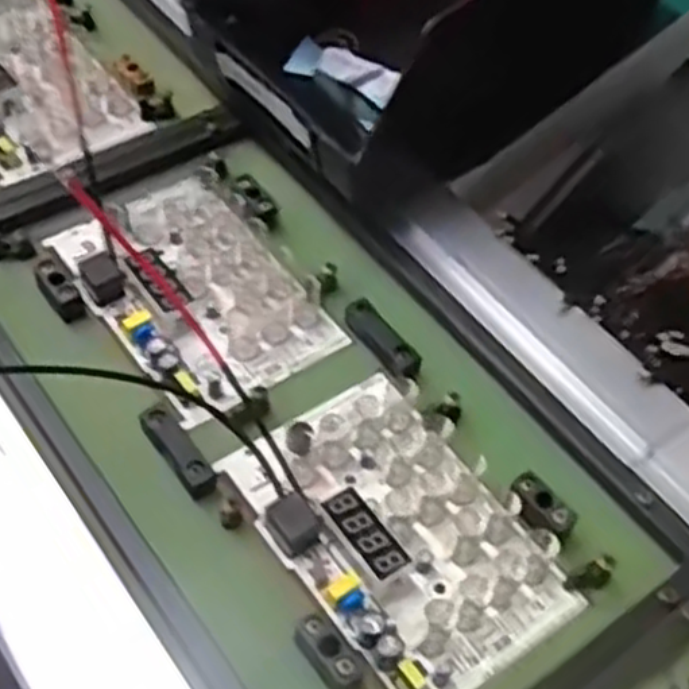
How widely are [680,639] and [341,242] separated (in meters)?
0.236

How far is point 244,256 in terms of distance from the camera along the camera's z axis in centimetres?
48.4

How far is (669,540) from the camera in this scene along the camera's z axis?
0.409m

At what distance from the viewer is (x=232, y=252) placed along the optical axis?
19.07 inches

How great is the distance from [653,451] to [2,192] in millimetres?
344

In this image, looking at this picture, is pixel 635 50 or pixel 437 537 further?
pixel 635 50

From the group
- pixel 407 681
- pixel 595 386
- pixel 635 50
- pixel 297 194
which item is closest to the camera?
pixel 407 681

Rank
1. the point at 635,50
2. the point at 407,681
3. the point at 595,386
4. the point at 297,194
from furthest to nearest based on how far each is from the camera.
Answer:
the point at 635,50 → the point at 297,194 → the point at 595,386 → the point at 407,681

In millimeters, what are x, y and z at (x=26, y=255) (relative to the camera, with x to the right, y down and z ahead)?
(-155, -43, 481)

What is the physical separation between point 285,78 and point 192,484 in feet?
0.773

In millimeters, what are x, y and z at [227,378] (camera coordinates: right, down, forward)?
(-53, 15, 444)

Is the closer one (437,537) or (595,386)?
(437,537)

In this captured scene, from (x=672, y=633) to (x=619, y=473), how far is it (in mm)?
74

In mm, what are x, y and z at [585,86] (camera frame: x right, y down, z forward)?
(134, -143, 556)

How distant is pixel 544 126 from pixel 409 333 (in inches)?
6.80

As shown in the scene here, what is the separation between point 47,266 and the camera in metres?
0.465

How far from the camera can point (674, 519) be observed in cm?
41.5

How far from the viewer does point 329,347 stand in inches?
18.29

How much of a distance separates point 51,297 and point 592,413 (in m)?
0.254

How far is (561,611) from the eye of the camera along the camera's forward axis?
1.280ft

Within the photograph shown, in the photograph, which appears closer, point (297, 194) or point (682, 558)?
point (682, 558)

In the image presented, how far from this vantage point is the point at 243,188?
0.507 metres

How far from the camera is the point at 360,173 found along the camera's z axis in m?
0.475
